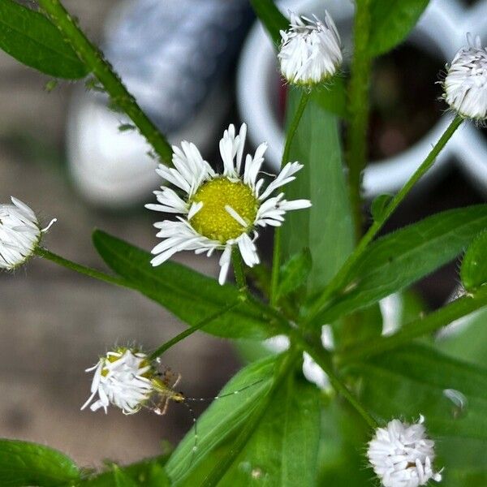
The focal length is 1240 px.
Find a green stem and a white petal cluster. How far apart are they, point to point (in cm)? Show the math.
Green stem: pixel (284, 161), depth ≈ 15.4 cm
White petal cluster: pixel (202, 174), depth ≈ 16.0 cm
Offset in the image plane ≈ 1.0 cm
Depth offset = 16.0 − 15.4 = 0.6 cm
Straight-line distance = √(offset in the image plane² + depth offset²) = √(1.0² + 0.6²) = 1.2 cm
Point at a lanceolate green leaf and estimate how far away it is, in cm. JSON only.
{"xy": [321, 192], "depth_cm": 17.9}
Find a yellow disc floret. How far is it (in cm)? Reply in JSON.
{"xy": [217, 211], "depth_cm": 15.9}
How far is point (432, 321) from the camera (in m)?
0.160
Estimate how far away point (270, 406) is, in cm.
16.3
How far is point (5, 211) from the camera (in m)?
0.158
